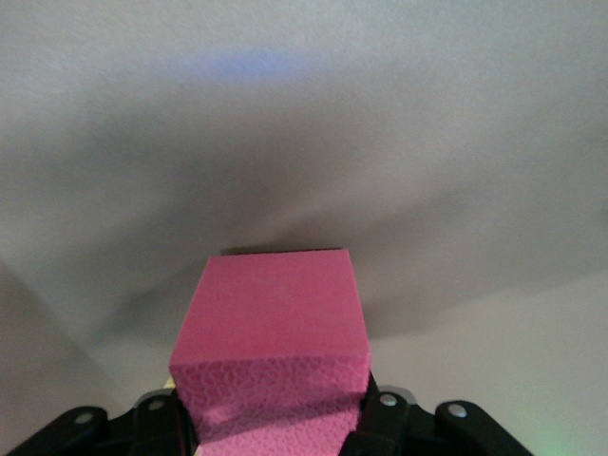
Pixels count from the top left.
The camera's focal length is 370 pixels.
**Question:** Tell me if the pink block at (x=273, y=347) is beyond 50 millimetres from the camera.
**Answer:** Yes.

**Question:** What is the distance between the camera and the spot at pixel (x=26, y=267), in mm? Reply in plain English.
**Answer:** The camera is separated from the spot at pixel (x=26, y=267) by 166 millimetres.

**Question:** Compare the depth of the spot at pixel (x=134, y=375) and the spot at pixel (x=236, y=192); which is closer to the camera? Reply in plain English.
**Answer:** In the comparison between the spot at pixel (x=134, y=375) and the spot at pixel (x=236, y=192), the closer to the camera is the spot at pixel (x=236, y=192).

